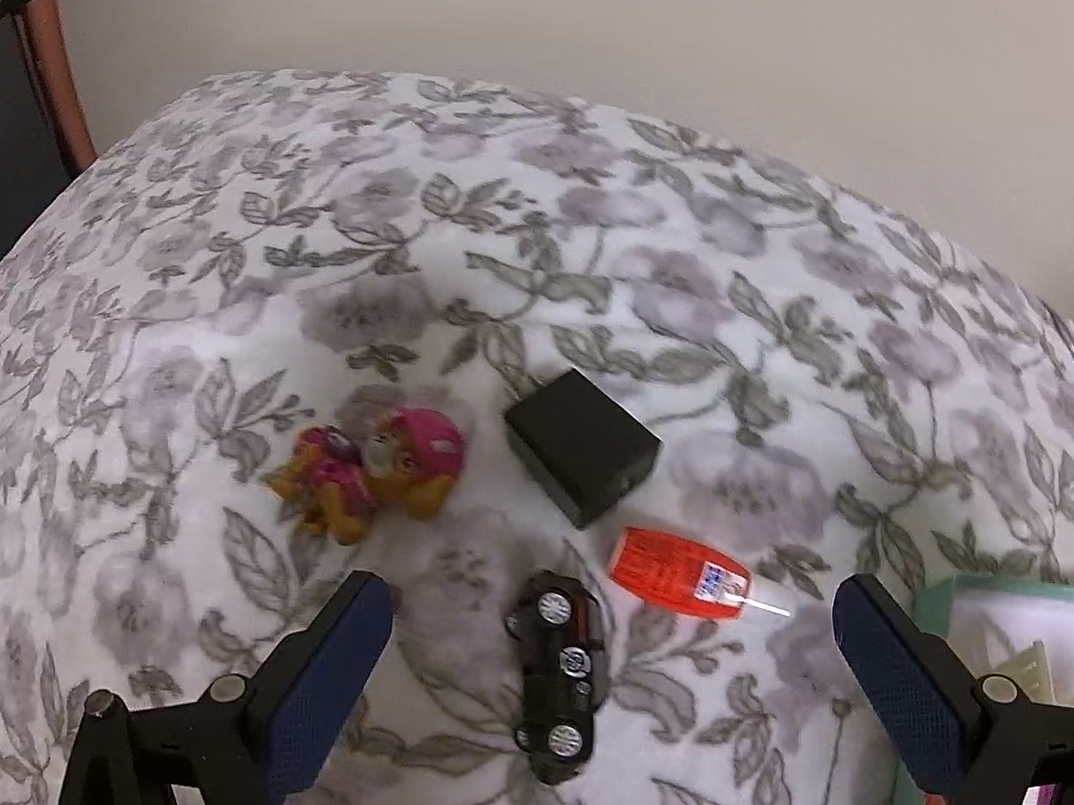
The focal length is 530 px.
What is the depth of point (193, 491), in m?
0.193
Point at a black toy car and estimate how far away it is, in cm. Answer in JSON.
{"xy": [557, 673], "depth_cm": 15.4}
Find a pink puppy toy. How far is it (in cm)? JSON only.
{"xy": [372, 470], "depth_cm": 18.2}
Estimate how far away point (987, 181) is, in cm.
32.3
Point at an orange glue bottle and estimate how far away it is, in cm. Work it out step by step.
Location: (672, 573)
Edges: (691, 615), (714, 549)
Span in pixels = sqrt((714 - 691)^2 + (615 - 549)^2) = 70 px
Physical span: about 2.6 cm
Depth = focal length * physical span / span in pixels = 530 * 2.6 / 70 = 19.7 cm
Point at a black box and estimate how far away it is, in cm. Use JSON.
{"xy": [582, 445], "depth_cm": 19.8}
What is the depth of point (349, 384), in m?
0.232
